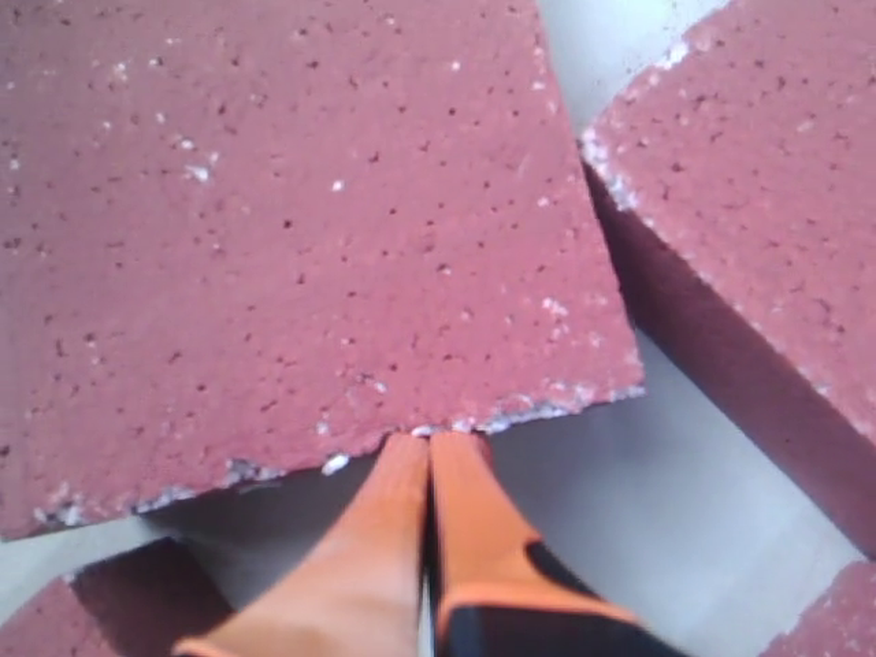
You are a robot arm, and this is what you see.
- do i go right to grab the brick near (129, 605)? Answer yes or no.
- no
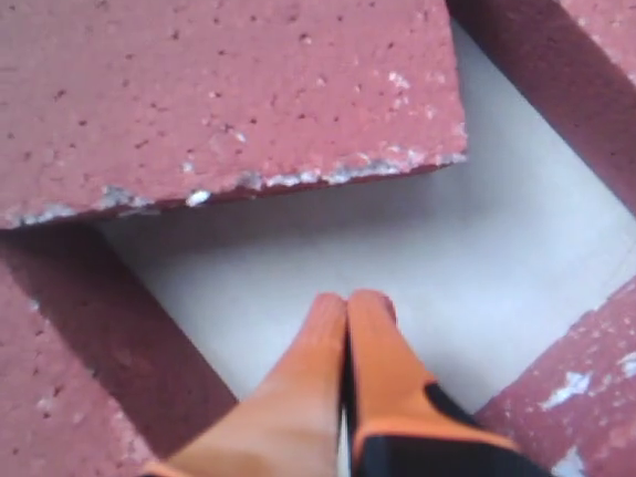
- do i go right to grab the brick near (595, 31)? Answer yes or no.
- yes
